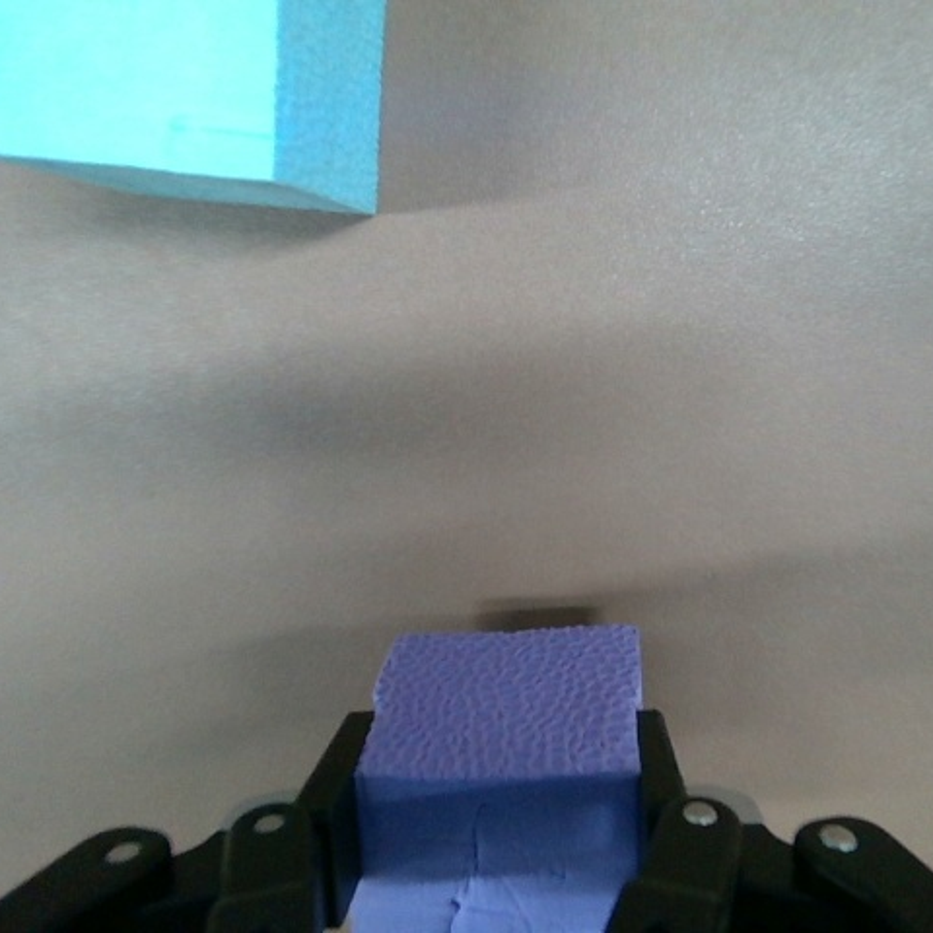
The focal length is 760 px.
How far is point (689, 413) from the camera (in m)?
0.192
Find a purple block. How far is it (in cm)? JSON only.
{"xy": [500, 766], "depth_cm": 12.6}
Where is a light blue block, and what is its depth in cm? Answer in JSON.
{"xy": [245, 102], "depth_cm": 12.8}
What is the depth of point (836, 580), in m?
0.200
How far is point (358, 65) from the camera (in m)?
0.163
